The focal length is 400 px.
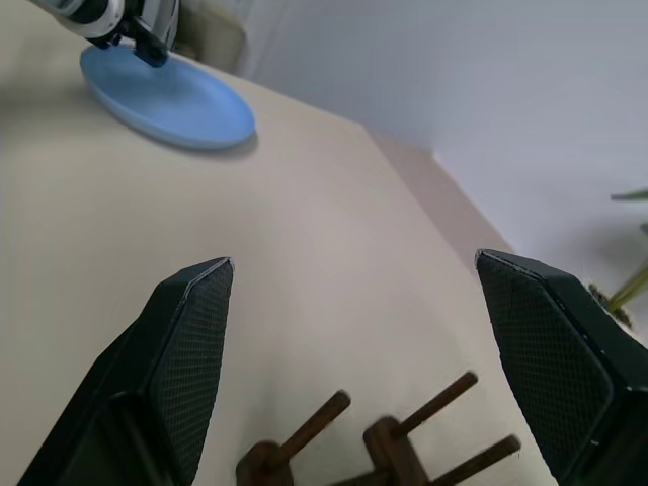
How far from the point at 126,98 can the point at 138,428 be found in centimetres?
43.0

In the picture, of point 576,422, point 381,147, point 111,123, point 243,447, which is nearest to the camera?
point 576,422

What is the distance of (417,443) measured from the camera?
11.13 inches

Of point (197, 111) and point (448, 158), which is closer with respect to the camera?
point (197, 111)

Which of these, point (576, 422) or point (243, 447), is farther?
point (243, 447)

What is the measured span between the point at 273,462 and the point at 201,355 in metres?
0.153

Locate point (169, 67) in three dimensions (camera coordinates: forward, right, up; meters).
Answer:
(0.497, -0.189, 0.223)

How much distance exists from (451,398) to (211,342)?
0.179 m

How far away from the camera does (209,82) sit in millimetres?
514

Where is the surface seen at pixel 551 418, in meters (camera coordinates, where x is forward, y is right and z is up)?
(0.070, 0.041, -0.031)

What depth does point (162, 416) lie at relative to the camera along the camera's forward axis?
61 mm

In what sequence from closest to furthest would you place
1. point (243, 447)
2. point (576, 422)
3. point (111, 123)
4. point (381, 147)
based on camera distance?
point (576, 422) → point (243, 447) → point (111, 123) → point (381, 147)

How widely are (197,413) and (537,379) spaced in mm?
64

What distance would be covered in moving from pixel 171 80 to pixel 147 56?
0.072 meters

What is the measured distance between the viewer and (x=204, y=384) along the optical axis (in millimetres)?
79

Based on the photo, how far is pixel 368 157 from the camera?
2.218 feet

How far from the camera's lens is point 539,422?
0.244 ft

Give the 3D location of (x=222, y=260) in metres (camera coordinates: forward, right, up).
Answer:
(0.099, -0.024, -0.004)

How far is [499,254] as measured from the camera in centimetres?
9.5

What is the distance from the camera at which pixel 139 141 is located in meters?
0.381

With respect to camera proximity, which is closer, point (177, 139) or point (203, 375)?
point (203, 375)

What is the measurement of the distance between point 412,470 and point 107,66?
473mm

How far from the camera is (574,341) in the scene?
64 millimetres
